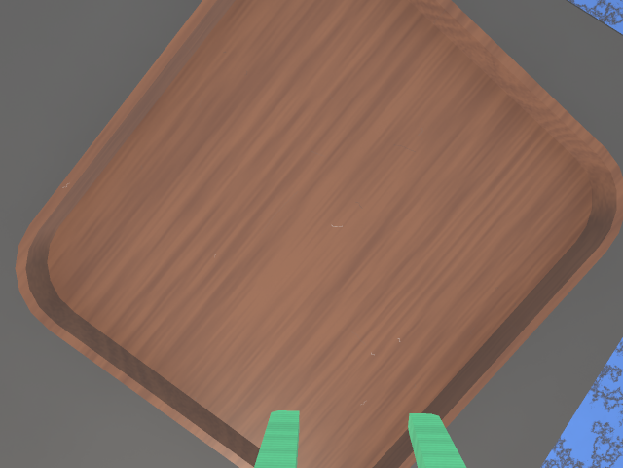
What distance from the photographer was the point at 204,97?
0.651 feet

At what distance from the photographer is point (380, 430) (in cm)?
22.4

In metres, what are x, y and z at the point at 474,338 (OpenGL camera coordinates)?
(0.088, -0.056, -0.220)

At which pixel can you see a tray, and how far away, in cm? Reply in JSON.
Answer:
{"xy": [320, 224], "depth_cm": 20.9}

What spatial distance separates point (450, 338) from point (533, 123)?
0.391 ft

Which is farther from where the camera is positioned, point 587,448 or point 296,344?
point 587,448

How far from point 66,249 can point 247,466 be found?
0.142 meters

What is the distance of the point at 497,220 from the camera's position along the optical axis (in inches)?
8.36

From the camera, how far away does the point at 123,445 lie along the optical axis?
223mm

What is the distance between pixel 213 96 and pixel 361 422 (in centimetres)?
18.8

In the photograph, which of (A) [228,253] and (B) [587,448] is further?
(B) [587,448]

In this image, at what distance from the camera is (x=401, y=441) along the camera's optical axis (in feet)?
0.729

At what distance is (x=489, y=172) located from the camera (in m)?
0.209

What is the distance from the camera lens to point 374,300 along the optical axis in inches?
8.46

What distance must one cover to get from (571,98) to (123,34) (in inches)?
8.89

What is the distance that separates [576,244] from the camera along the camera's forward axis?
0.213 m

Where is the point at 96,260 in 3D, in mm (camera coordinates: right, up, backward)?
(-109, -14, -206)

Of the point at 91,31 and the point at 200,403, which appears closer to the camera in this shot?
the point at 91,31
